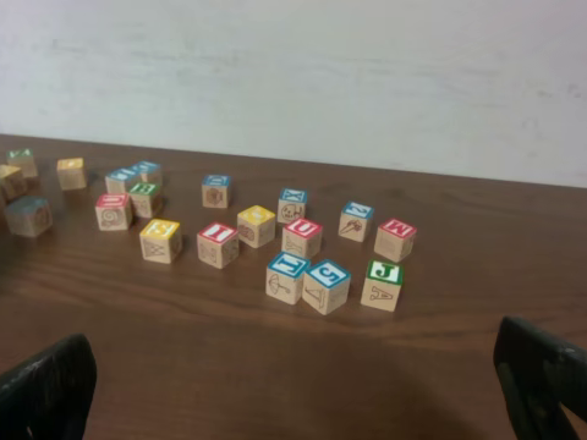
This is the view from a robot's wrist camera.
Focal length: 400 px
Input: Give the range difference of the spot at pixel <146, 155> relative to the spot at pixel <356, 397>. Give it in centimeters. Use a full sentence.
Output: Along the depth axis, the spot at pixel <146, 155> lies beyond the spot at pixel <356, 397> by 33.2 centimeters.
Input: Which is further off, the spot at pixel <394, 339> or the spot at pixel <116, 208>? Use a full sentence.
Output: Given the spot at pixel <394, 339> and the spot at pixel <116, 208>, the farther one from the lens is the spot at pixel <116, 208>.
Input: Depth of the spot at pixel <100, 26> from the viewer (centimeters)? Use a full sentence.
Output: The z-distance from the camera to the spot at pixel <100, 26> is 55.2 centimeters.
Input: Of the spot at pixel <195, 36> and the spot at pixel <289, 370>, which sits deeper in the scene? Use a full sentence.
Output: Looking at the spot at pixel <195, 36> and the spot at pixel <289, 370>, the one further back is the spot at pixel <195, 36>.
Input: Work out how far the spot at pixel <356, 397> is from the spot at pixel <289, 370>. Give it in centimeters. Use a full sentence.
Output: The Euclidean distance from the spot at pixel <356, 397> to the spot at pixel <289, 370> measures 5.1 centimeters.
